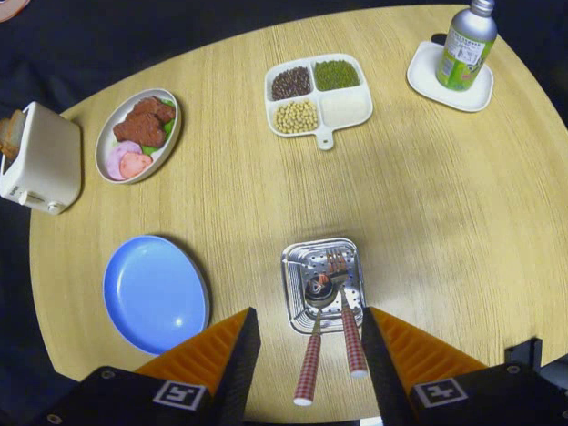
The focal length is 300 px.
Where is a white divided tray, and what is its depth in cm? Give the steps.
Location: (344, 105)
Edges: (266, 111), (370, 95)
Span in the image = √((370 - 266)² + (111 - 95)²) = 105 px
True span ≈ 15.5 cm
Distance = focal length × true span / span in the image = 300 × 15.5 / 105 = 44.3 cm
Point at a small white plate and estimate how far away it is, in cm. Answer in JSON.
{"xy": [470, 100], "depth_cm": 37.9}
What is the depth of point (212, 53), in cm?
52.4
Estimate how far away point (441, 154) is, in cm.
37.1
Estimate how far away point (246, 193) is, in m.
0.412
